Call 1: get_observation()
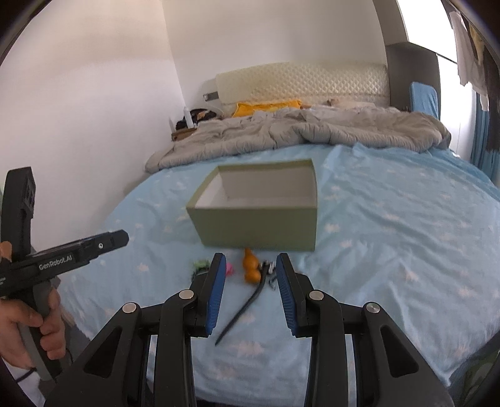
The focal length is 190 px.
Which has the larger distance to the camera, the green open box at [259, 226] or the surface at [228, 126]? surface at [228, 126]
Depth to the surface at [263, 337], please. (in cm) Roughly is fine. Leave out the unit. 22
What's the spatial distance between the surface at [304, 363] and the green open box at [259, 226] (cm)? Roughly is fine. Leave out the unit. 23
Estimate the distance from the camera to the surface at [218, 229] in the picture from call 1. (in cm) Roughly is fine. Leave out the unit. 36
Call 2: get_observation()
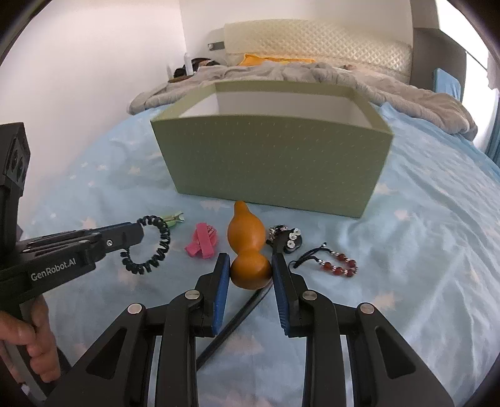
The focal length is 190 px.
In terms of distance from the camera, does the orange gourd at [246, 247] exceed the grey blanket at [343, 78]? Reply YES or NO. NO
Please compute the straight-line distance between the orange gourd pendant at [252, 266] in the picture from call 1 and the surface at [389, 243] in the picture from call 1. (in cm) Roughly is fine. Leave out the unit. 27
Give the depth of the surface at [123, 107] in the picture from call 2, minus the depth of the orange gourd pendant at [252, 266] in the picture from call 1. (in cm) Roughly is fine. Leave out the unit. 67
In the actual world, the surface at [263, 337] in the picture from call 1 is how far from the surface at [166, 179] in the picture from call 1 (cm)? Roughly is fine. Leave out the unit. 73
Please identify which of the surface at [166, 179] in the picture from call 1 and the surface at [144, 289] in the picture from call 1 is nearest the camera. surface at [144, 289] in the picture from call 1
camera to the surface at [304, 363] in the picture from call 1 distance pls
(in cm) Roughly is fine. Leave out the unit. 18
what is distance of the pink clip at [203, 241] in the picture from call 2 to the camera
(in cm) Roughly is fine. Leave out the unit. 17
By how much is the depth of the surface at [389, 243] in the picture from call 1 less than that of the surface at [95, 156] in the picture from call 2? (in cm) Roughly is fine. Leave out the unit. 10
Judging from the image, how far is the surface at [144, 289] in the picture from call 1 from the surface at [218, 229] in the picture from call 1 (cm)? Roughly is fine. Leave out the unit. 20
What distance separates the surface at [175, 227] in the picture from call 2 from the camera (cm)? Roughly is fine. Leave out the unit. 20
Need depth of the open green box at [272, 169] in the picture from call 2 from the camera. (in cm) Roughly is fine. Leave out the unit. 18
